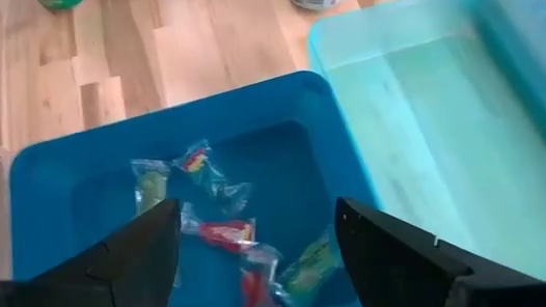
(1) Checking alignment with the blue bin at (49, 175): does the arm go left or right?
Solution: left
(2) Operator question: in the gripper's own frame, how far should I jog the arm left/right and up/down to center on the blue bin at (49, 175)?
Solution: left 168 mm, then down 64 mm
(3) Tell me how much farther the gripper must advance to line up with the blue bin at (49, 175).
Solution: 169 mm
